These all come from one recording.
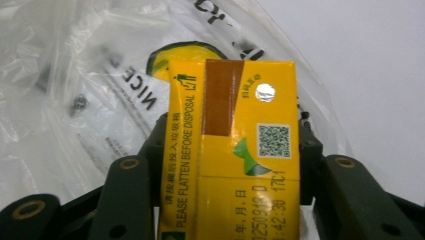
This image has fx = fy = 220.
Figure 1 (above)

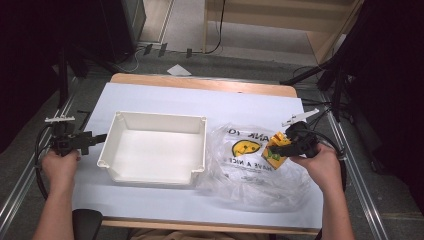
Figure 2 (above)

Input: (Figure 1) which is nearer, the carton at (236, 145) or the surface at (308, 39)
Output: The carton at (236, 145).
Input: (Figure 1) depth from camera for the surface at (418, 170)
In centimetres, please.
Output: 19.2 cm.
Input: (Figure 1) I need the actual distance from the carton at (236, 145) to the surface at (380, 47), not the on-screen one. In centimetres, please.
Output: 23.3 cm.
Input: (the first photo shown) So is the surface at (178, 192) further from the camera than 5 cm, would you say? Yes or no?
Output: Yes.
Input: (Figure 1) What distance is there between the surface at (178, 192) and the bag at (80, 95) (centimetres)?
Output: 18.9 cm.
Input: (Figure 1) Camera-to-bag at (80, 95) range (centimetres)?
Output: 21.2 cm.
